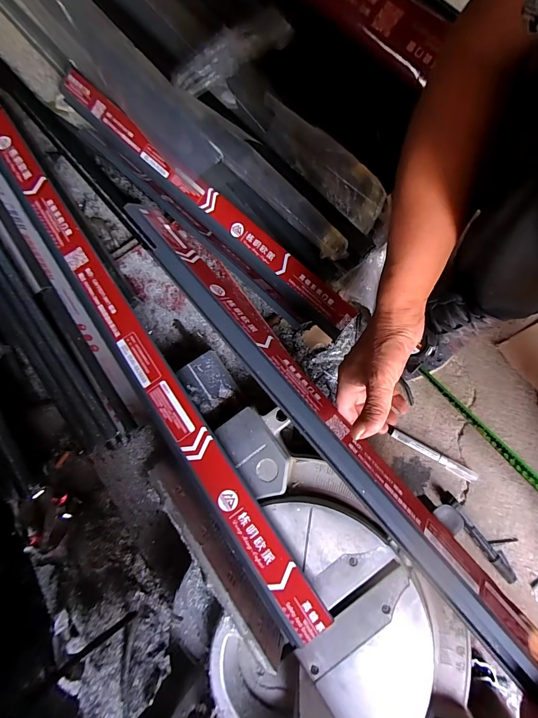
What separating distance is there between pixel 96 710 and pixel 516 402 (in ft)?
2.302

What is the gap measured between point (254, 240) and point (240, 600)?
1.504ft

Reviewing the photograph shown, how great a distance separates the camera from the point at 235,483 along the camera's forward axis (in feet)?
1.320

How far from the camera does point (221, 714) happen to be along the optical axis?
0.359 metres

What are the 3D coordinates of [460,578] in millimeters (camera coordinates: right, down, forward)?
(187, 211, 334)

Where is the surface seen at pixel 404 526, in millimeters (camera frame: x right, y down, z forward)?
(139, 169, 350)

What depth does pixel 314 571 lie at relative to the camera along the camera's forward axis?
1.281 ft

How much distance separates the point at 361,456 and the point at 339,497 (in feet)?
0.239

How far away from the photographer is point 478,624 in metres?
0.328

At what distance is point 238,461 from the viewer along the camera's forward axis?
0.417 meters

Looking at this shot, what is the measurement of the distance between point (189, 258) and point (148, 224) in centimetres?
7.6

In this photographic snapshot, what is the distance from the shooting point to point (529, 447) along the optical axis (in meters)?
0.482

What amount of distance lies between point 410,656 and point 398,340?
13.15 inches

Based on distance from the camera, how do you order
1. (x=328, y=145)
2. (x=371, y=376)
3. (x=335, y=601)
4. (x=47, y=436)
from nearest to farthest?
(x=371, y=376), (x=335, y=601), (x=328, y=145), (x=47, y=436)

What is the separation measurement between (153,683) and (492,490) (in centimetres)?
50.7

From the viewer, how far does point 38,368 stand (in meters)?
0.470

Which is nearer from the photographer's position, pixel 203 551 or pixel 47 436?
pixel 203 551

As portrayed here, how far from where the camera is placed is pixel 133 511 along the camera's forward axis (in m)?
0.502

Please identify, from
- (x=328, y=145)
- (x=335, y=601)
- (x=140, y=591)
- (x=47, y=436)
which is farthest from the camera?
(x=47, y=436)

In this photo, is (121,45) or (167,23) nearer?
(121,45)

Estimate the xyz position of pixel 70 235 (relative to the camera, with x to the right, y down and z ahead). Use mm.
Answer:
(-266, -168, 475)

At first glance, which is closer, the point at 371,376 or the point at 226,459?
the point at 371,376

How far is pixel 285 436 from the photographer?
480 mm
